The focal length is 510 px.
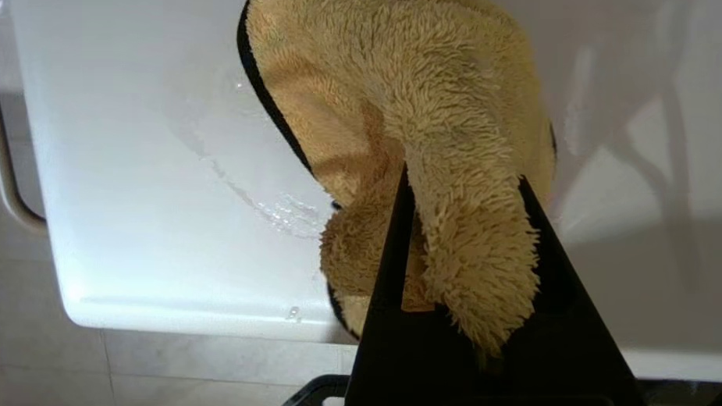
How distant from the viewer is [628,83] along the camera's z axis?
0.990 ft

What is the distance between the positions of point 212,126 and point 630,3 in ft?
0.858

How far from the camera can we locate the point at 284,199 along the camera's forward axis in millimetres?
306

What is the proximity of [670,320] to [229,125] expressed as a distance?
1.011ft

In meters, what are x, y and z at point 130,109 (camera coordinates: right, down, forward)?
(-0.132, -0.054, 0.306)

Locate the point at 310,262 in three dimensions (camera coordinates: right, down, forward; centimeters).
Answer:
(-2.9, 3.6, 31.1)

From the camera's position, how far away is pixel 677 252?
31.5cm

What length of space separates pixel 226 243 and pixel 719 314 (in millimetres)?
322

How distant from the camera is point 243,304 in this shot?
0.322 metres

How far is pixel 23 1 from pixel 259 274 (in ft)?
0.658

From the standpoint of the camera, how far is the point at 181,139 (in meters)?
0.307

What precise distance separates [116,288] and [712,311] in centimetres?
38.4

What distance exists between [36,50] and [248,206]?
0.482ft

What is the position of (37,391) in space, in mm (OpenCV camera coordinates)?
(-759, 444, 1304)

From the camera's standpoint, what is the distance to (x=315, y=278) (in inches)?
12.30

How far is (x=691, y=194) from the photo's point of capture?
30.8cm

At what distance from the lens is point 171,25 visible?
291 millimetres

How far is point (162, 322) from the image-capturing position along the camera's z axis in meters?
0.331
